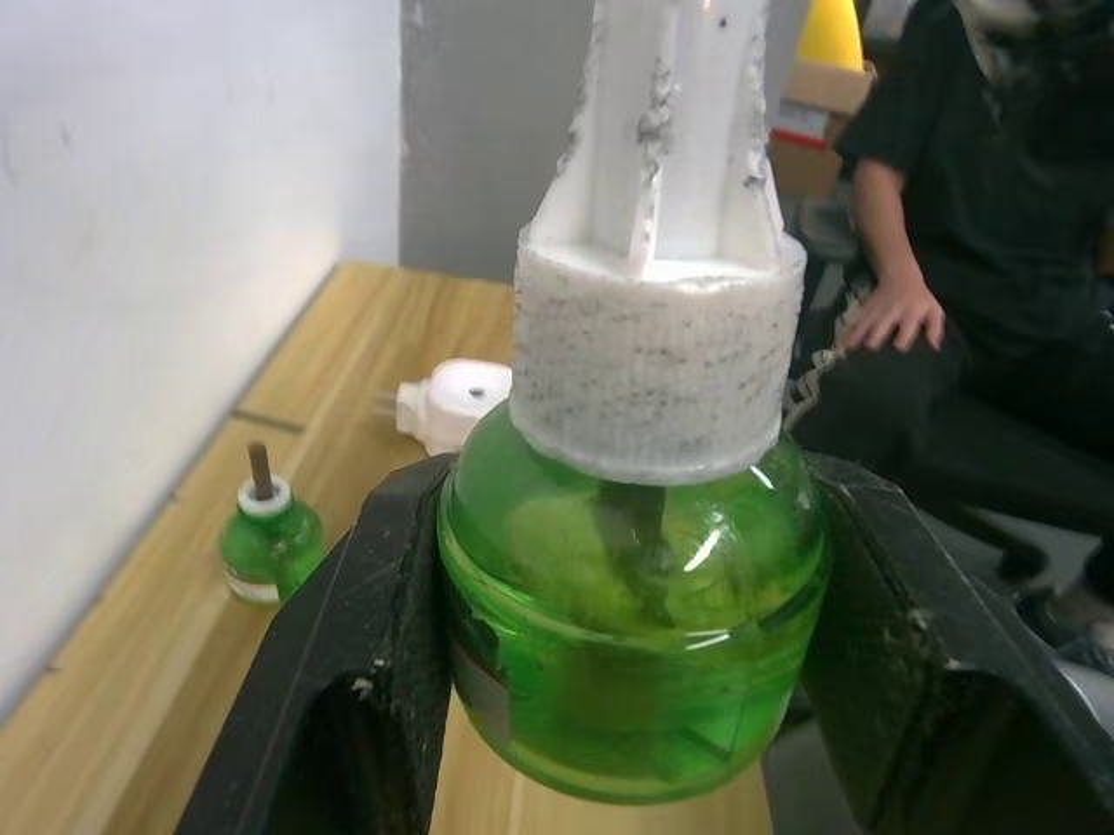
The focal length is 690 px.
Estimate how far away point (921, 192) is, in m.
0.885
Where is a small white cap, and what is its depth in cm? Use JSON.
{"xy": [253, 505], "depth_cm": 28.2}
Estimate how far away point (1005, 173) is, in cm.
85.8
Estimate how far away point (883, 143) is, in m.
0.877
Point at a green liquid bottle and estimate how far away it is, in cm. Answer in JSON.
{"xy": [632, 621], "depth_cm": 6.3}
